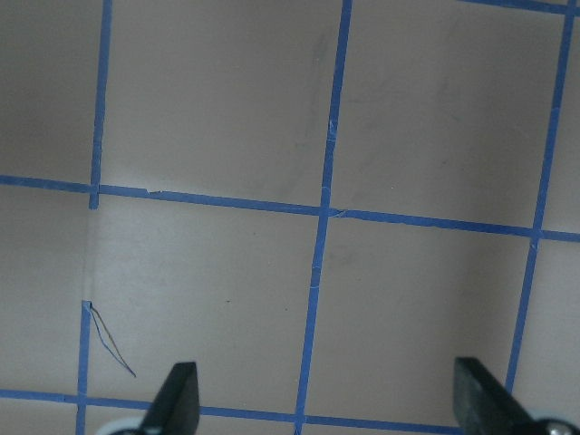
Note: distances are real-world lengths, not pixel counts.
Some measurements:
> What is the Euclidean distance between pixel (445,98) and pixel (430,227)?
Pixel (445,98) and pixel (430,227) sit about 14 centimetres from each other.
> Find the depth of pixel (337,105).
From where the picture was taken, pixel (337,105) is about 45 centimetres away.
> Can you tell how far pixel (566,175) is from the camera?
Pixel (566,175) appears at a camera distance of 46 centimetres.
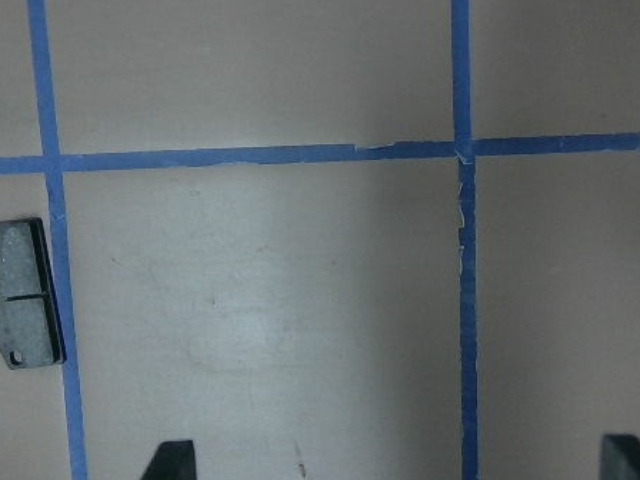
> What is the Euclidean distance between pixel (292,355) and pixel (70,165)?
Pixel (292,355) and pixel (70,165) sit about 17 centimetres from each other.
> Find the depth of pixel (70,165).
From where the picture was taken, pixel (70,165) is about 39 centimetres away.
> Can you tell how far pixel (17,360) is from the camera?
Pixel (17,360) appears at a camera distance of 41 centimetres.
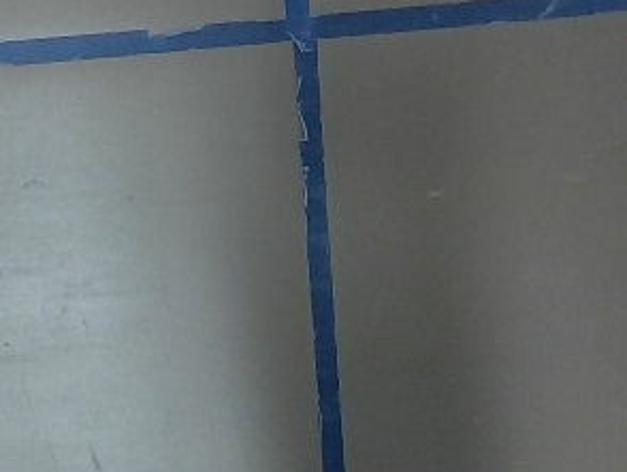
> What is the Euclidean distance between pixel (297,261) and pixel (65,174)?
Pixel (297,261) and pixel (65,174) sit about 11 centimetres from each other.
> Find the depth of pixel (43,291).
From where the picture was taken, pixel (43,291) is about 42 centimetres away.
> Can you tell how far pixel (65,174) is from the camera?
Pixel (65,174) appears at a camera distance of 41 centimetres.
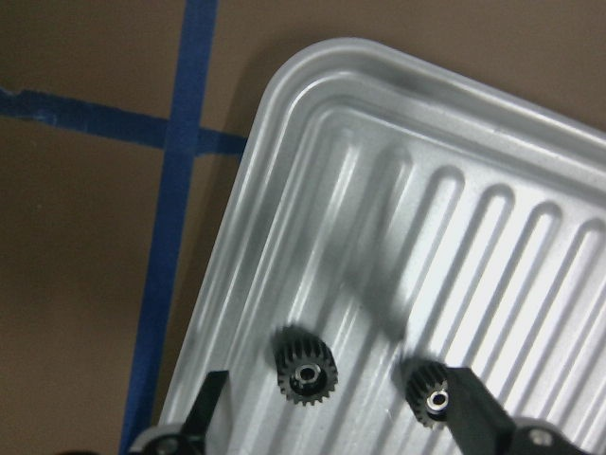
> What is the Euclidean distance between pixel (328,381) and pixel (415,328)?
Pixel (328,381) and pixel (415,328) sit about 4 centimetres from each other.
> Find the depth of pixel (193,77).
From where the picture was taken, pixel (193,77) is about 14 centimetres away.
> Can you tell how far pixel (558,409) is from the camera?
Pixel (558,409) appears at a camera distance of 18 centimetres.
